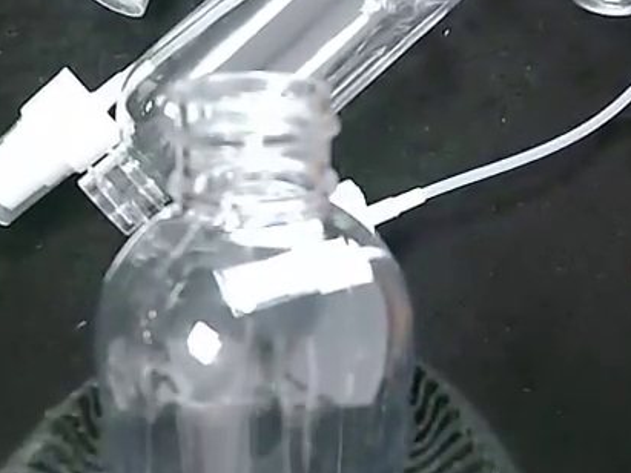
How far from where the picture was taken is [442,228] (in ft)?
0.64

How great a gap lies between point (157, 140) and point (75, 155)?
0.02 meters

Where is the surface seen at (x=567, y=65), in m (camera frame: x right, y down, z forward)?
(0.073, -0.049, 0.205)

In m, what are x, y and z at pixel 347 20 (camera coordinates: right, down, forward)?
(0.009, -0.057, 0.190)

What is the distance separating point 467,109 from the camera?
0.660 ft

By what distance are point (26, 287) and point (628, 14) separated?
188 millimetres

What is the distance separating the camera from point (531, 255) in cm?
19.6

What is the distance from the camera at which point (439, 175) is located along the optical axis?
198 millimetres

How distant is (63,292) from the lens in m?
0.19

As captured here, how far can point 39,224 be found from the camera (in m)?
0.19

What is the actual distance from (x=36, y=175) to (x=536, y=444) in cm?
15.2

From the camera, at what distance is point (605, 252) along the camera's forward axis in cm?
19.8

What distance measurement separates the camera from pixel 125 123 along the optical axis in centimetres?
18.4

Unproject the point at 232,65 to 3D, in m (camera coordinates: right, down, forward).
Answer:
(-0.021, -0.044, 0.183)

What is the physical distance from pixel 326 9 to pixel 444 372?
0.10 metres

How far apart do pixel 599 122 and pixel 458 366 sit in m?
0.08

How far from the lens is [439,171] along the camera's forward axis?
0.20 meters

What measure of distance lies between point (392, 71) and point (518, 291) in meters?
0.07
